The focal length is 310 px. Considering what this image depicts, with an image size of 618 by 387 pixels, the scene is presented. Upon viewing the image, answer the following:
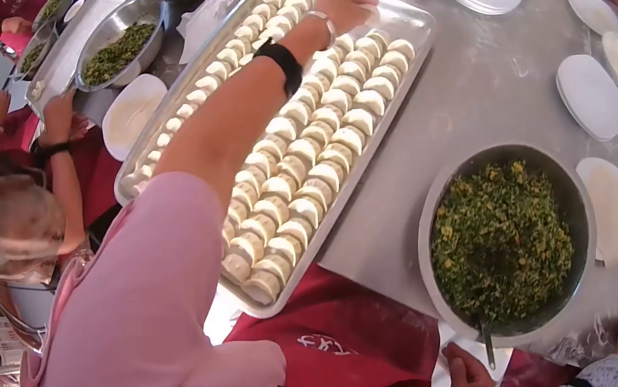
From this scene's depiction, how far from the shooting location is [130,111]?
0.563 meters

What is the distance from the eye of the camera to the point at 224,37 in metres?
0.562

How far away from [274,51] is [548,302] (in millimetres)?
497

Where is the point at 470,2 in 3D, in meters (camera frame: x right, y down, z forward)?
(0.333, -0.392, 0.479)

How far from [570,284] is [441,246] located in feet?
0.760

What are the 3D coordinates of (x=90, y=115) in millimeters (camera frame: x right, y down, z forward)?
(-601, -201, 662)

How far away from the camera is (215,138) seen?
23.3cm

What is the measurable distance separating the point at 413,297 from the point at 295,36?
390mm

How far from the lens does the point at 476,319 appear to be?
0.355 meters

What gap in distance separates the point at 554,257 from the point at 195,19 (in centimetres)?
81.6

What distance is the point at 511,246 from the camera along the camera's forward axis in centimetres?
34.8

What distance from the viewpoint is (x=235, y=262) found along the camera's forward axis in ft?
1.478

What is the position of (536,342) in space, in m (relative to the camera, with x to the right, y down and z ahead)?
(0.383, 0.266, 0.371)

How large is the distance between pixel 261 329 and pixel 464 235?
33.3 centimetres

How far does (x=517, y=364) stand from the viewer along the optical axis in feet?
1.525

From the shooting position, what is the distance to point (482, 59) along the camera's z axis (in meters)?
0.478

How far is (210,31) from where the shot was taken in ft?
1.913
